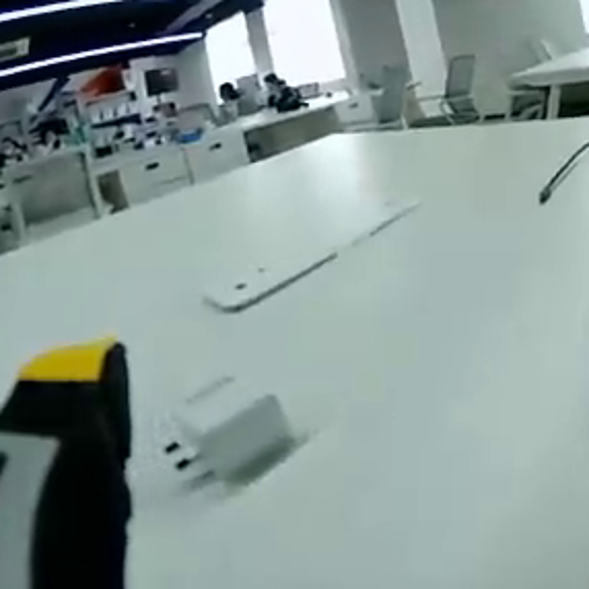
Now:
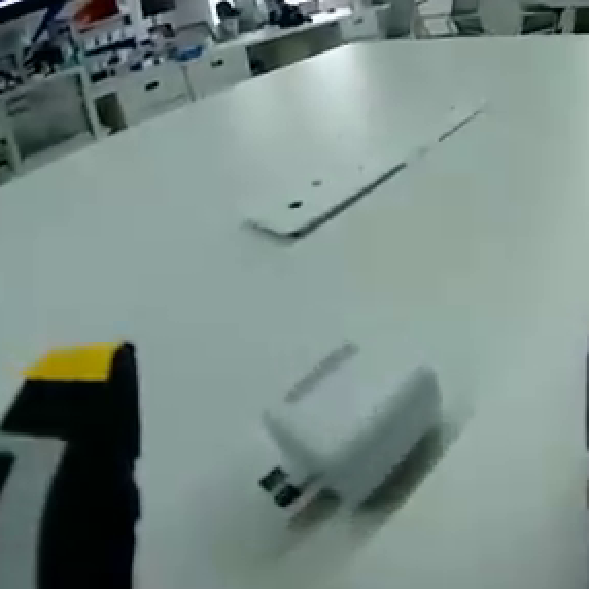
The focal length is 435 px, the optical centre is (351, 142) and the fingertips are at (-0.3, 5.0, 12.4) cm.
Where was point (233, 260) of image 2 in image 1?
[186, 326]
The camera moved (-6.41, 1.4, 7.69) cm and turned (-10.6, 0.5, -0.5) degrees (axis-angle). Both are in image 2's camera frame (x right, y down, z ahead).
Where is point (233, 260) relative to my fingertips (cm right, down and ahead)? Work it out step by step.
In image 1: (186, 326)
Lens distortion: too large to triangulate
Estimated depth: about 26.4 cm
Right of the camera: about -7.6 cm
Down from the camera: about 7.6 cm
Offset = (right, down, depth) - fingertips = (-7.6, 7.6, 26.4) - (-0.3, 5.0, 12.4) = (-7.3, 2.6, 14.0) cm
If I closed now, would that point be between the fingertips? no
